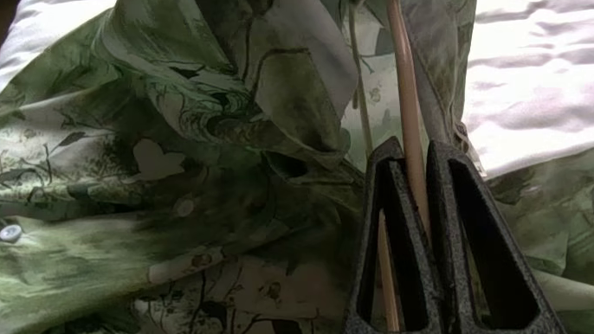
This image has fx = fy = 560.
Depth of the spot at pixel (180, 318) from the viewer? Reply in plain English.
Depth: 0.319m.
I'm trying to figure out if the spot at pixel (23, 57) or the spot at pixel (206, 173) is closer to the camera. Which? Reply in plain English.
The spot at pixel (206, 173) sits closer.
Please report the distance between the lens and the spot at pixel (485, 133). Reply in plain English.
The depth is 0.393m.
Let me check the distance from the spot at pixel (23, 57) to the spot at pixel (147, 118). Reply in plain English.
0.177m
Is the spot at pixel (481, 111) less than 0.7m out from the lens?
yes
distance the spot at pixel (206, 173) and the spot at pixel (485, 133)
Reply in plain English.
0.199m or so.
